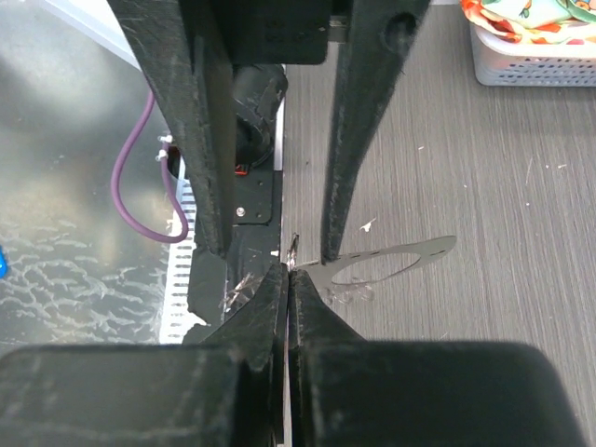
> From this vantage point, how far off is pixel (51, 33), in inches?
22.4
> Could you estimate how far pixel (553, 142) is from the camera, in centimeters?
48.7
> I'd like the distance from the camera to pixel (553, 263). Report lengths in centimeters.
44.5
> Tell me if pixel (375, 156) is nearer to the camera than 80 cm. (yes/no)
yes
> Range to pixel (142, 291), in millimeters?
454
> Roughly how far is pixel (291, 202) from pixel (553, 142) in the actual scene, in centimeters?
32.6
